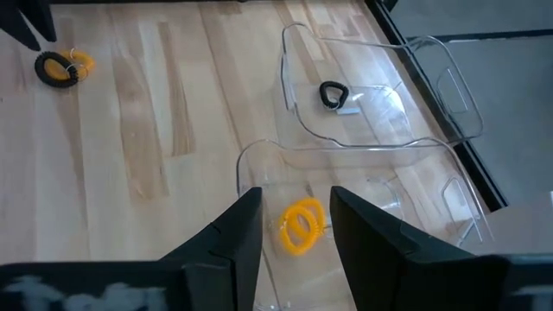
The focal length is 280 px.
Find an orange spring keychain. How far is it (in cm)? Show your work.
Pixel: (306, 208)
Edge pixels: (283, 244), (322, 205)
Apparent span = sqrt((322 - 283)**2 + (244 - 205)**2) = 55 px
Actual span ~ 7.0 cm
Distance = focal length * actual span / apparent span = 280 * 7.0 / 55 = 35.6 cm
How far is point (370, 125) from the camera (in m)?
0.449
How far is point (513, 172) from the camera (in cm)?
170.1
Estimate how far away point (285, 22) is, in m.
0.507
